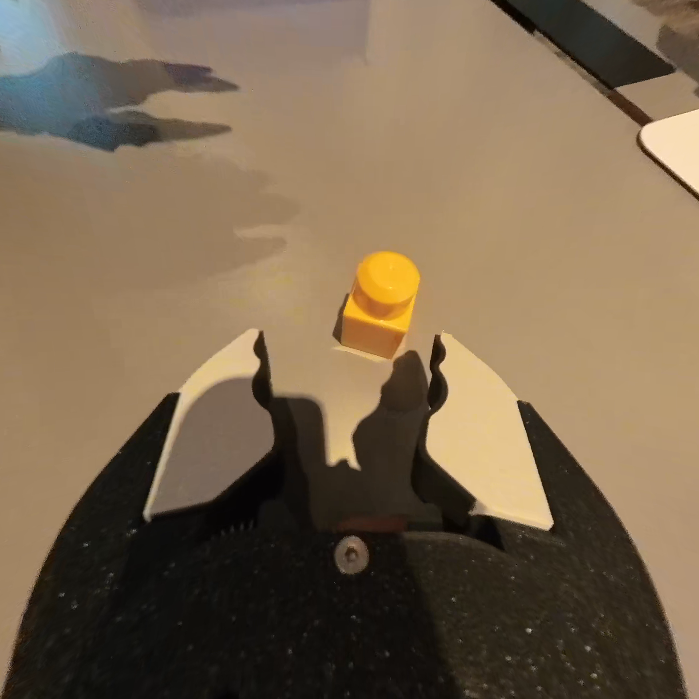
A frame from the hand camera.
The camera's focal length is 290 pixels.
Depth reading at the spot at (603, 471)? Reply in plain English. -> Somewhere near 15.3 centimeters.
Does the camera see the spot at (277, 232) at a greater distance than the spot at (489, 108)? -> No.
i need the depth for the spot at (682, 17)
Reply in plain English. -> About 38.1 centimeters from the camera.
